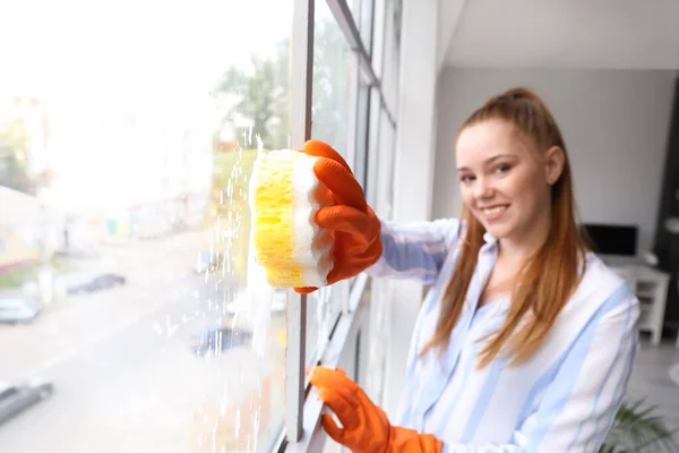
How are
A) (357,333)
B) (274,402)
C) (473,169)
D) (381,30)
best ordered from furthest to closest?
(381,30)
(357,333)
(473,169)
(274,402)

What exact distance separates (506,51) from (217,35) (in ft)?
12.0

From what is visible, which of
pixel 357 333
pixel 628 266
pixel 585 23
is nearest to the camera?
pixel 357 333

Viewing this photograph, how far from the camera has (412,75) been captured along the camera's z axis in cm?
199

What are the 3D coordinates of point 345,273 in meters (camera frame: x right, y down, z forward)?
(0.01, 0.05, 0.48)

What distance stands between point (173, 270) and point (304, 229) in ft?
0.33

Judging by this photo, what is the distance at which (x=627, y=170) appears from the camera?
4.00 metres

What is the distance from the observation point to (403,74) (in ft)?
6.59

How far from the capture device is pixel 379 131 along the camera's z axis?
1420mm

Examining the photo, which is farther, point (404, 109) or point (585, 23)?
point (585, 23)

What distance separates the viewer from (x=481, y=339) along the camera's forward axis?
81 centimetres

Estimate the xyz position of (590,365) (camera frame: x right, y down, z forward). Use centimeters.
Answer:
(36, 20, 68)

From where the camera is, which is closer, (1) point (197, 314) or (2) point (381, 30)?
(1) point (197, 314)

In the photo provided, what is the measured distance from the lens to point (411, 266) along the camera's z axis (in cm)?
94

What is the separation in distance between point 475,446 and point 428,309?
30cm

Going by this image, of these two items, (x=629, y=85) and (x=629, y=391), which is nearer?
(x=629, y=391)

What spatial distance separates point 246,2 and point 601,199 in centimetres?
441

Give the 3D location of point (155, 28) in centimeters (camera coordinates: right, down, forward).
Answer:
(-9, -10, 23)

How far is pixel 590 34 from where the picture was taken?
2.79 metres

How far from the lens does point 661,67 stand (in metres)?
3.37

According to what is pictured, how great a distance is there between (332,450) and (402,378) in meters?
1.17

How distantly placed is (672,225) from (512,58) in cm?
185

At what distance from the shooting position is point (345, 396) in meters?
0.65
